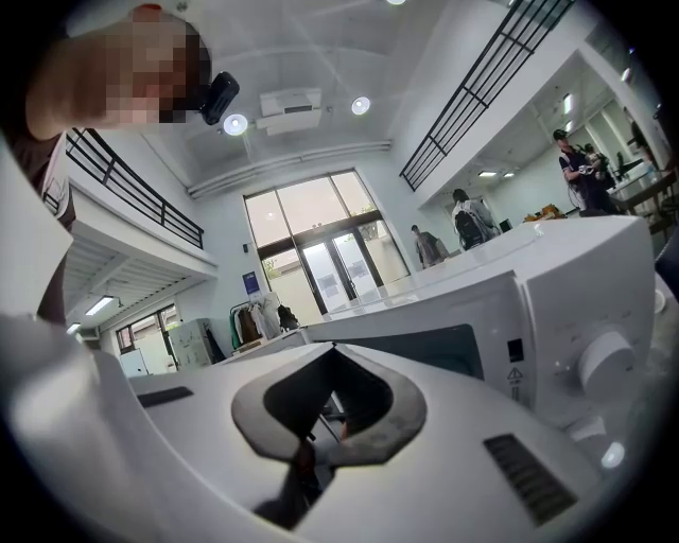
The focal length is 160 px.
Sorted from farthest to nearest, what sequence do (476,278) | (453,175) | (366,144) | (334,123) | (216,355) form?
(366,144)
(334,123)
(453,175)
(216,355)
(476,278)

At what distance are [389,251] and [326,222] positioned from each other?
6.126 feet

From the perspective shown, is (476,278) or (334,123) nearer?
(476,278)

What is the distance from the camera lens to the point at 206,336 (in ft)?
7.935

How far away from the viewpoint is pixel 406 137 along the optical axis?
3637 mm

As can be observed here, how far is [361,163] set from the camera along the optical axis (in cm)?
438.2

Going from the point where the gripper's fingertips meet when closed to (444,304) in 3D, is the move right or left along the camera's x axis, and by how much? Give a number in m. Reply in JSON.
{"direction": "right", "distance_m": 0.093}

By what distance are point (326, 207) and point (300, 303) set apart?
2587mm

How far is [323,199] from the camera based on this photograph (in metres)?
4.207

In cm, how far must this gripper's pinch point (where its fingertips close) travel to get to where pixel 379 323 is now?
8.1

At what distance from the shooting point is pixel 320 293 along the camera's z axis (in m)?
3.701

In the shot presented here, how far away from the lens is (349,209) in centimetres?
425.5

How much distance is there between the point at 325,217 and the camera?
4.091 m

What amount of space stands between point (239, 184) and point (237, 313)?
3420 mm

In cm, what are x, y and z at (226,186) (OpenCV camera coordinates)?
(-294.4, -214.3, 344.1)

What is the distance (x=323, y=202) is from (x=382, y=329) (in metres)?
4.460

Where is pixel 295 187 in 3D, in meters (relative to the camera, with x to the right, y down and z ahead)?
(-1.216, -2.267, 4.160)

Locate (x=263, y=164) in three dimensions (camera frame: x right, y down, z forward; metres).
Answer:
(-1.942, -2.663, 3.518)

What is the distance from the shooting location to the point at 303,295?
11.884 feet

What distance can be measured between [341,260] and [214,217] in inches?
134.44

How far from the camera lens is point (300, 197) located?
411.0 cm

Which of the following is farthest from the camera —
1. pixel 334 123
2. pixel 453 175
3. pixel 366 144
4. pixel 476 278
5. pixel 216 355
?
pixel 366 144

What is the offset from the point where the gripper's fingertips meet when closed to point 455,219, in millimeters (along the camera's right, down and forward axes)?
(1334, -606, 1439)

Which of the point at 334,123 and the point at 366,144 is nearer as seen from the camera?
the point at 334,123

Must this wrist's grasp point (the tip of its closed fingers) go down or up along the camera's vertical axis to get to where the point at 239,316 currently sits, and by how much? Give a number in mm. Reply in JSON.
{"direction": "down", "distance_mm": 857}

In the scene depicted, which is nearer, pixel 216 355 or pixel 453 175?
pixel 216 355

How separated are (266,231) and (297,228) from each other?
772 mm
